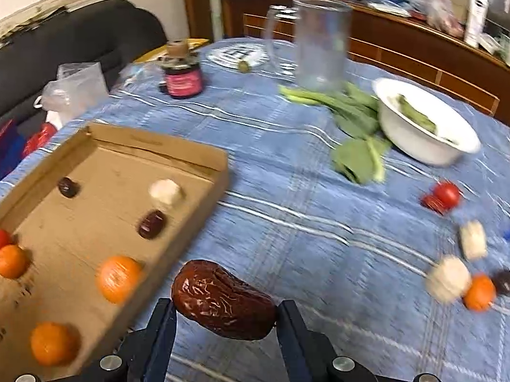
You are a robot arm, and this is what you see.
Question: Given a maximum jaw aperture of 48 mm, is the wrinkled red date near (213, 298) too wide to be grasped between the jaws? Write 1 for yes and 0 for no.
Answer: 0

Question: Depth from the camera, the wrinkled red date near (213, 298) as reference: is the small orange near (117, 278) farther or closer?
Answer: Farther.

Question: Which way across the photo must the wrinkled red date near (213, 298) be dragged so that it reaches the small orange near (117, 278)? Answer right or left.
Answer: Left.

